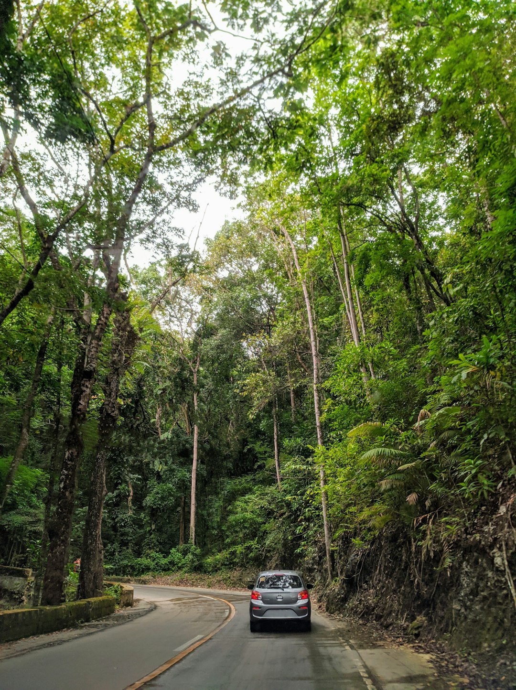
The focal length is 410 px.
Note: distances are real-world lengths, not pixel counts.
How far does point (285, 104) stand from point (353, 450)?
29.5ft

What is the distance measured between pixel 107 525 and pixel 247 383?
54.5 ft

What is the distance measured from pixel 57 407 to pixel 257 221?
17.5 metres

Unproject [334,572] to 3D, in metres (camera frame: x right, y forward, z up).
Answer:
(2.98, 15.95, -8.82)

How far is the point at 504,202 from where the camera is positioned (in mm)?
6809

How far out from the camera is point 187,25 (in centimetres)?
800

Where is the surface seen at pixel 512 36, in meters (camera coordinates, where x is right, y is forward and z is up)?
(4.99, 8.05, 6.05)

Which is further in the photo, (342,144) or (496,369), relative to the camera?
(342,144)

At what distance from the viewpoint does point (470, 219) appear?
1030 cm

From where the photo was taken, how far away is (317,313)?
79.0 ft

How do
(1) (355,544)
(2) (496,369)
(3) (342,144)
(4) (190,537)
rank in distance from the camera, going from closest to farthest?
(2) (496,369)
(3) (342,144)
(1) (355,544)
(4) (190,537)

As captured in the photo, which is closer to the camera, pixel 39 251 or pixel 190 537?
pixel 39 251

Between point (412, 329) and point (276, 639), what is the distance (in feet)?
36.8

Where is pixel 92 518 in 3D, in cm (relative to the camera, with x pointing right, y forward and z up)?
(-504, 1254, -530)

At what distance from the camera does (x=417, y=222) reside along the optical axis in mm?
12289

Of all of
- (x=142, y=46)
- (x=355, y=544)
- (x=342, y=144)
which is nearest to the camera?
(x=142, y=46)

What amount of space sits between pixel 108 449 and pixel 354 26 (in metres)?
13.5

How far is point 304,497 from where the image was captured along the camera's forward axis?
1639 centimetres

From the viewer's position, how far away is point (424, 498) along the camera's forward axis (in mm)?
9125

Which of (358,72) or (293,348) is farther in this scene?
(293,348)

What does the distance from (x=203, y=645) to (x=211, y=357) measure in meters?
23.4

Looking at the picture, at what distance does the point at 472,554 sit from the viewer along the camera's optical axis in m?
6.90

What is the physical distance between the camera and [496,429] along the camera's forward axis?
21.9 feet
